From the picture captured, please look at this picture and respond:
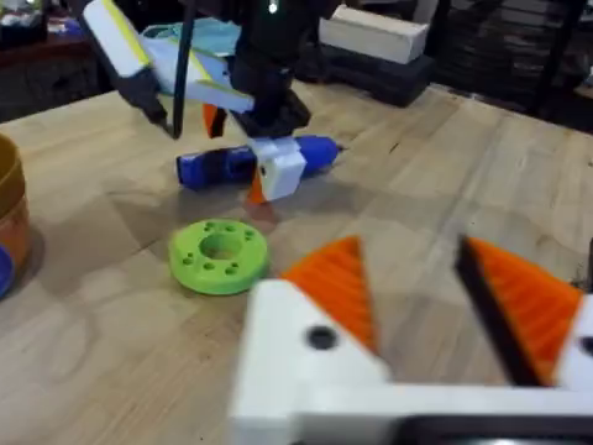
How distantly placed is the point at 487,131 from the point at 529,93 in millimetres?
913

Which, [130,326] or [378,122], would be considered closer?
[130,326]

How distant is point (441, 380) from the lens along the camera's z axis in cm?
34.2

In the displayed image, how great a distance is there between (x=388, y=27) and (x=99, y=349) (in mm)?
741

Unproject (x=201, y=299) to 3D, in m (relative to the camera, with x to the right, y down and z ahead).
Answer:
(-0.080, 0.065, 0.381)

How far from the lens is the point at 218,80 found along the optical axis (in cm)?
40.1

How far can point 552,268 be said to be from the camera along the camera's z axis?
0.474 meters

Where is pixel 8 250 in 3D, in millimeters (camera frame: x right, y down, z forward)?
(-219, 21, 345)

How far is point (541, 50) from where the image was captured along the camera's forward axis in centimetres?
145.3

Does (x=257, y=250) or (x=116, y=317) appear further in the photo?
(x=257, y=250)

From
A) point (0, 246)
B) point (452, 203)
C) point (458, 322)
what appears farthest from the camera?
point (452, 203)

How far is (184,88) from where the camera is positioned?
35.0 cm

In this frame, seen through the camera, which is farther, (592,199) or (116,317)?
(592,199)

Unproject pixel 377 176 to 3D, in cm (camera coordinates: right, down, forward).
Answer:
(10.8, -6.1, 59.6)

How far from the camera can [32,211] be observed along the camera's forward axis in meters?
0.450

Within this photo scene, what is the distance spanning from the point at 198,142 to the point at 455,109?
1.648ft

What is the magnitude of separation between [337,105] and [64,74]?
221.3 centimetres

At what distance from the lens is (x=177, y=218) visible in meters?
0.471

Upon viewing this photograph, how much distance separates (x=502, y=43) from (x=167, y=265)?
1483 mm

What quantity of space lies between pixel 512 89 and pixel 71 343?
5.217ft

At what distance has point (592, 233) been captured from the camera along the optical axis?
0.544 m

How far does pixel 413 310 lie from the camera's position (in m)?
0.400

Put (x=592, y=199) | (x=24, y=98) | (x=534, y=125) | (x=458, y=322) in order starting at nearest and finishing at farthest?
1. (x=458, y=322)
2. (x=592, y=199)
3. (x=534, y=125)
4. (x=24, y=98)
